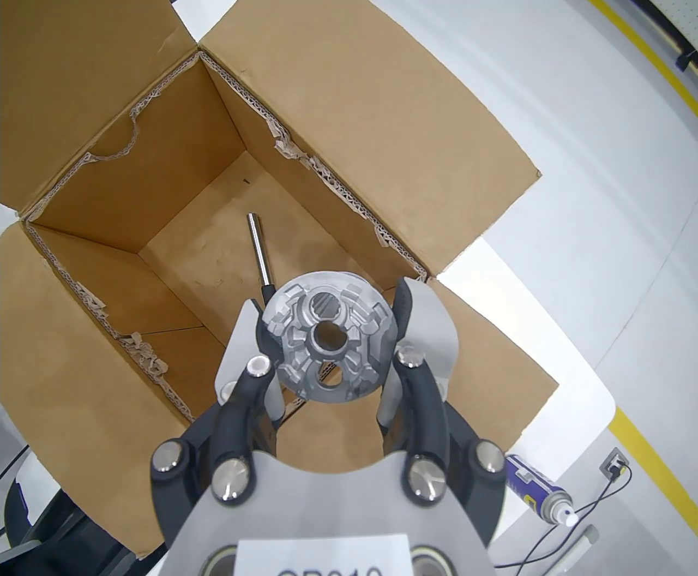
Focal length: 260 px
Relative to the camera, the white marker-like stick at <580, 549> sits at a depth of 90.8 centimetres.
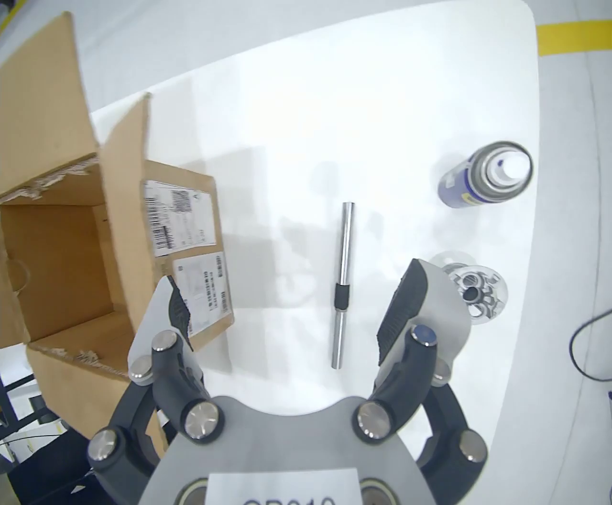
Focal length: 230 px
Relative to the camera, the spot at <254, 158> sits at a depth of 32.0 centimetres.
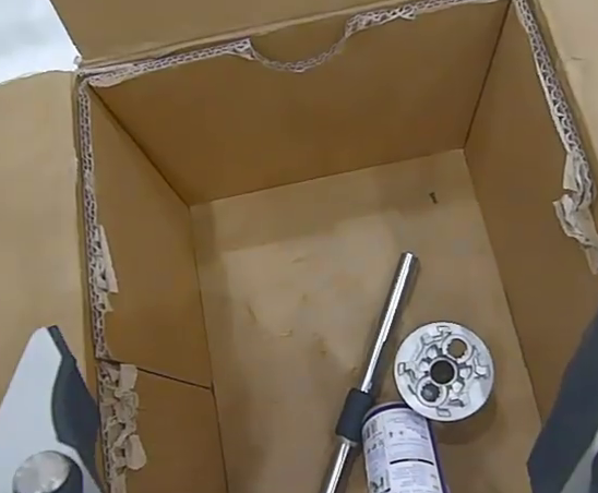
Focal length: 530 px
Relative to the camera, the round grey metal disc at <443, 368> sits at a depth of 29.9 centimetres.
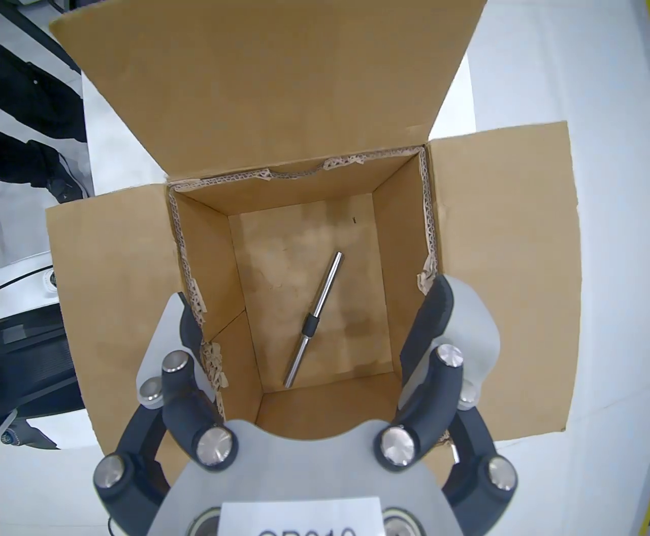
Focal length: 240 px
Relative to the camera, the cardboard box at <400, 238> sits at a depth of 28.4 centimetres.
